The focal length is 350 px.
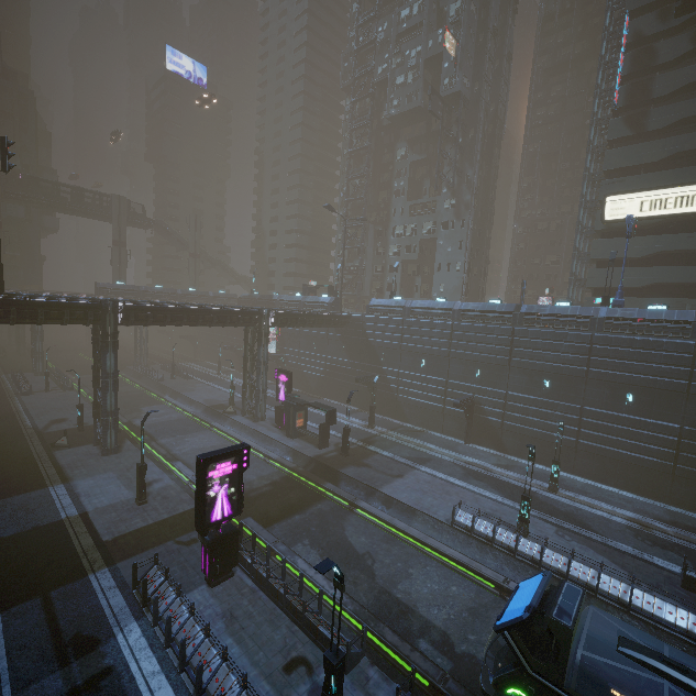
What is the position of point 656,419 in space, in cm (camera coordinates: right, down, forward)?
(2291, 532, 2619)

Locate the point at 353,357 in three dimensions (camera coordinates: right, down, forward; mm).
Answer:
(713, 1327, 45688)

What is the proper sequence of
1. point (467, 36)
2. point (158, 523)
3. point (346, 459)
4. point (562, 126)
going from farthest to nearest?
1. point (562, 126)
2. point (467, 36)
3. point (346, 459)
4. point (158, 523)

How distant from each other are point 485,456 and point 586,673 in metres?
22.9

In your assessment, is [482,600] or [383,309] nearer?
[482,600]

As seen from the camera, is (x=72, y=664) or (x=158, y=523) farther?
(x=158, y=523)

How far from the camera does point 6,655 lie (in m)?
12.0

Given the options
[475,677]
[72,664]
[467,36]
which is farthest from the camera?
[467,36]

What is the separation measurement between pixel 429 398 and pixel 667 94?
120ft

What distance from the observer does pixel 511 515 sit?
22.9m

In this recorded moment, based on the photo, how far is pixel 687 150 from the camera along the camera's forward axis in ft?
107

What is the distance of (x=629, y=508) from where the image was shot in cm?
2478

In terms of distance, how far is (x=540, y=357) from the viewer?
30874 mm

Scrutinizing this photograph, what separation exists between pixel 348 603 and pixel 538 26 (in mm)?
95993

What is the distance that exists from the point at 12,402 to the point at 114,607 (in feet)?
119

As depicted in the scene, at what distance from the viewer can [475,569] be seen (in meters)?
18.3

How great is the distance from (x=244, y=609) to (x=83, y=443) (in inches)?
914

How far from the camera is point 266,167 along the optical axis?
7983 centimetres

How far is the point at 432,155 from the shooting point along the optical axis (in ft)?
178

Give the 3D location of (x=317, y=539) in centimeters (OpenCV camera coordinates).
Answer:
(-183, 1136, 2082)

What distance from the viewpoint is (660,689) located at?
909 cm

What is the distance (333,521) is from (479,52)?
59.6 m

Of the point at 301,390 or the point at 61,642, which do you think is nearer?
the point at 61,642
